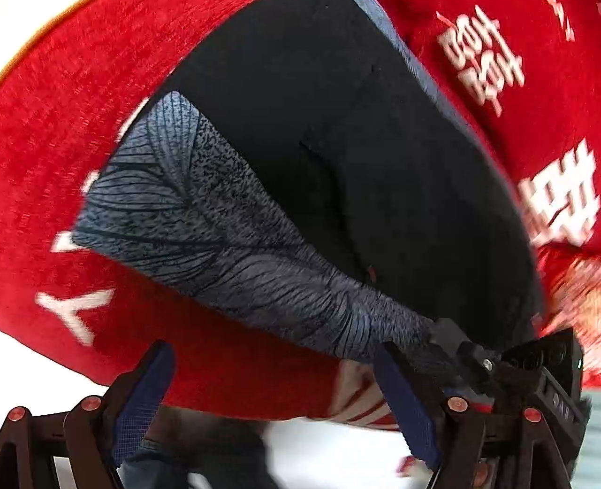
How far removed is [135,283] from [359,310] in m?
0.099

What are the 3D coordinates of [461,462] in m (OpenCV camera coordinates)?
(0.038, 0.047, 0.044)

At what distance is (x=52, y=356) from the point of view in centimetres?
10.2

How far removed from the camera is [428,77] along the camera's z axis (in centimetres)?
27.3

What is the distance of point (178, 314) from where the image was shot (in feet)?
0.404

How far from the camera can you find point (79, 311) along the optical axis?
10.2 centimetres

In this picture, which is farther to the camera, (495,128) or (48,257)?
(495,128)

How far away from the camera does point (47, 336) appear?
9.8 cm

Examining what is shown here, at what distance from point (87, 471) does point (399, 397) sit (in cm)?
9.5

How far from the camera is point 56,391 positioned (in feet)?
1.299

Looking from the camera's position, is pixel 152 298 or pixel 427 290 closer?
pixel 152 298

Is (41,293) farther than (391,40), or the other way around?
(391,40)

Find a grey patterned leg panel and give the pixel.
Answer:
[196, 227]

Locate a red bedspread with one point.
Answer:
(37,133)

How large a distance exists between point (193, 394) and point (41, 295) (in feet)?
0.303

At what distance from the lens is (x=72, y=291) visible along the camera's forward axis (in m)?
0.100

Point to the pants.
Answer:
[318,142]

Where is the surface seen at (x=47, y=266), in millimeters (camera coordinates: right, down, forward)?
(-112, 8, 93)

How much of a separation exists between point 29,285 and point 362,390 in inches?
7.54

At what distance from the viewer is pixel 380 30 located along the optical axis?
208mm
